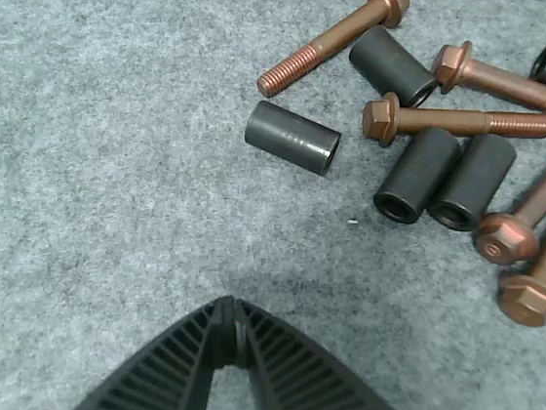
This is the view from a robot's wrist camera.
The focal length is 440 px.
Before I do anything, I need to know how wide the lone sleeve near [292, 138] is.
Roughly 0.7 inches.
Please give distance of the bolts near [456, 121] from the lone sleeve near [292, 138].
Roughly 2.5 inches.
